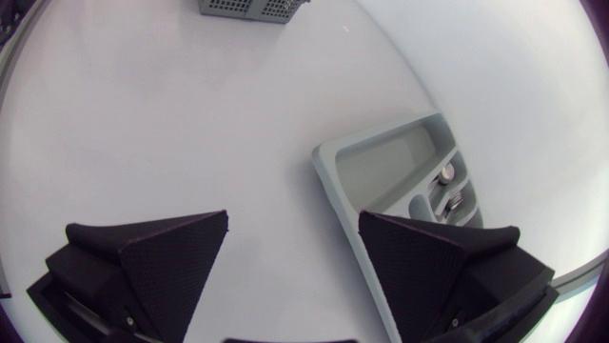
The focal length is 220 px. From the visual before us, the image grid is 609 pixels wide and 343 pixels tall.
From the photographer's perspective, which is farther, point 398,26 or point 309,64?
point 398,26

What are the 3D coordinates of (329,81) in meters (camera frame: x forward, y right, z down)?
(0.288, 0.047, -0.111)

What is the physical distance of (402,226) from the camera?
2.56 inches

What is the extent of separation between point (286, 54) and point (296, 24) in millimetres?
102

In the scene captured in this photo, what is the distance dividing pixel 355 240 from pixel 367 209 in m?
0.061

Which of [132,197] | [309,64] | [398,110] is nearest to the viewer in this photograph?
[132,197]

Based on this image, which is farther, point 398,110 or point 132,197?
point 398,110

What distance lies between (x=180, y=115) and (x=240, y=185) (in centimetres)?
8.0

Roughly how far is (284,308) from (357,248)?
0.080 meters

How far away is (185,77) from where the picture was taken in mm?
179

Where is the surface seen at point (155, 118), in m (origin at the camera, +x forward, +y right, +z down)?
(0.151, -0.117, -0.035)

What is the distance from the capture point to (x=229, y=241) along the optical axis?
14.9cm

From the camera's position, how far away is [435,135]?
0.387 m

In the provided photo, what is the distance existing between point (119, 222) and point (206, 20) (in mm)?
249

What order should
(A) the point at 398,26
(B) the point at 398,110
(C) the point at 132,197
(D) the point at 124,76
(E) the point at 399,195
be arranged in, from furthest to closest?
(A) the point at 398,26
(B) the point at 398,110
(E) the point at 399,195
(D) the point at 124,76
(C) the point at 132,197

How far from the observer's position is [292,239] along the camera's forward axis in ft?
0.575

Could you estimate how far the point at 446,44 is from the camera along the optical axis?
45.0 cm

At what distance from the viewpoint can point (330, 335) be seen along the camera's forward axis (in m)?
0.152

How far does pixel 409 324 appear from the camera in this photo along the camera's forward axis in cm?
5.1

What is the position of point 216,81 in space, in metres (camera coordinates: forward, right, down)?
(0.195, -0.079, -0.079)

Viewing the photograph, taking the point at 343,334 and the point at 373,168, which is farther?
the point at 373,168

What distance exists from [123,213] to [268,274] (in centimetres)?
12.0

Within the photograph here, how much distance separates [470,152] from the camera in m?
0.486
